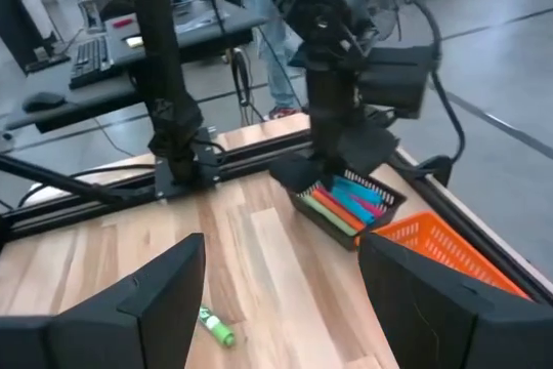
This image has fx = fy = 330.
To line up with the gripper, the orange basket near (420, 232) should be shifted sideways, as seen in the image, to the left.
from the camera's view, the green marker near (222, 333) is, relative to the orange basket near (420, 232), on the left.
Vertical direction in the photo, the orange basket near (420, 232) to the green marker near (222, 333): down.
